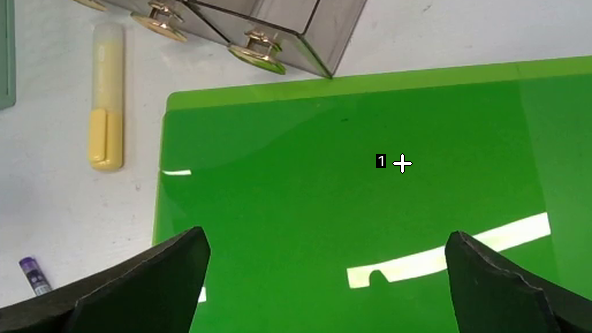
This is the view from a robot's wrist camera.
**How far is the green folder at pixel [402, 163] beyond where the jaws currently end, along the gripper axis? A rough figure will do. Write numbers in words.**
four inches

